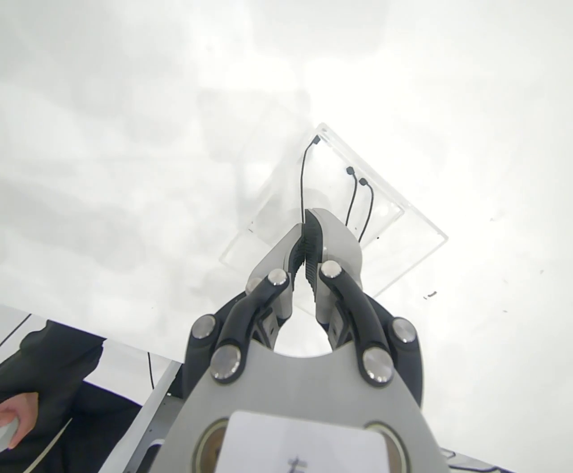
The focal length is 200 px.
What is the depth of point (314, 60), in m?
0.11
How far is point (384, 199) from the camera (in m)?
0.14
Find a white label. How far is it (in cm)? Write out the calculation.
Location: (259, 442)
Endpoints: (223, 442), (384, 442)
Apparent size = 384 - 223 = 161 px
Actual size ~ 3.6 cm
Depth = focal length * actual size / apparent size = 200 * 3.6 / 161 = 4.5 cm
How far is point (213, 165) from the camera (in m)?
0.13
